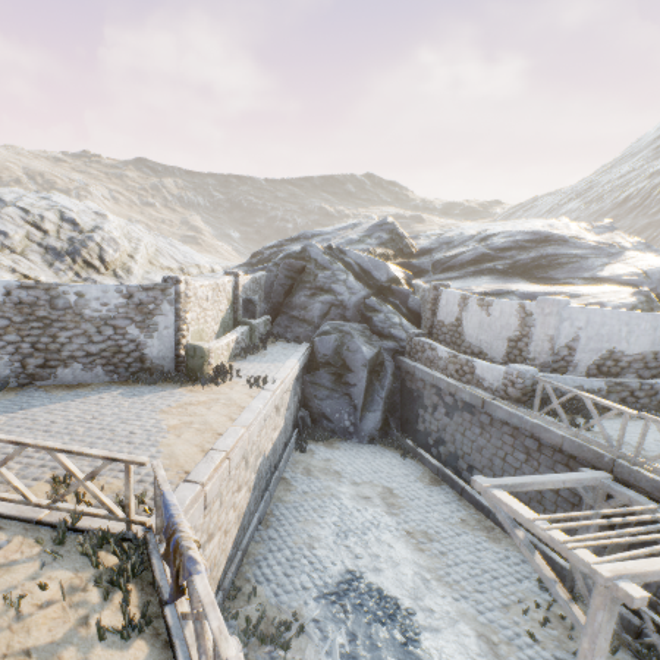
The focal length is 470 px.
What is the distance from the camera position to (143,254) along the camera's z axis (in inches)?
921

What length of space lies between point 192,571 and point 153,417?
24.9ft

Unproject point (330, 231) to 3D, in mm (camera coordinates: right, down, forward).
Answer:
(-141, -6443, 32155)

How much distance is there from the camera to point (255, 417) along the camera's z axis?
1159cm

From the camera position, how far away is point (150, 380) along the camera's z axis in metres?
13.6

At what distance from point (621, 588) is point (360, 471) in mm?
10183

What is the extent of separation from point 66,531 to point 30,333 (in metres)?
8.42

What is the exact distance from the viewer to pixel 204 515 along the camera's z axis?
8022mm

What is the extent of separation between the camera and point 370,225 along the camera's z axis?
31.2 meters

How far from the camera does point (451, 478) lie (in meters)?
16.0

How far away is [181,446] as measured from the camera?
949cm

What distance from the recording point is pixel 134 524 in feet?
20.6

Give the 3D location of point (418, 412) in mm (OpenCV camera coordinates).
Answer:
(3411, 3365, 18904)

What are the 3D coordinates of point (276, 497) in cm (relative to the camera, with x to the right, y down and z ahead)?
(-170, 526, 1411)

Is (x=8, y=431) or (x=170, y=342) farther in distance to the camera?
(x=170, y=342)

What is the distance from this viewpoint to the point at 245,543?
1112 cm

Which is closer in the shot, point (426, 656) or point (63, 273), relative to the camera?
point (426, 656)

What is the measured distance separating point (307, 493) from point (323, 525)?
1.83m

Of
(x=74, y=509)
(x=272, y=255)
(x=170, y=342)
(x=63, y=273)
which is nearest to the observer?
(x=74, y=509)

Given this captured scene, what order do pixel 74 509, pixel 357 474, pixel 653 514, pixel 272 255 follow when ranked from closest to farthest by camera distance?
pixel 74 509
pixel 653 514
pixel 357 474
pixel 272 255

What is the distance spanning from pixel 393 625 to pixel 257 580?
3130 mm

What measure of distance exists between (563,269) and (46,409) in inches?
1066
